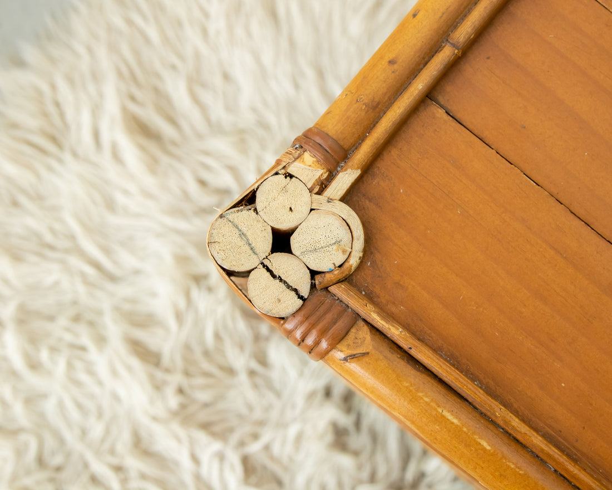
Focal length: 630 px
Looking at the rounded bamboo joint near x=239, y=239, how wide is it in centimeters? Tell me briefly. Roughly 2.5 cm.
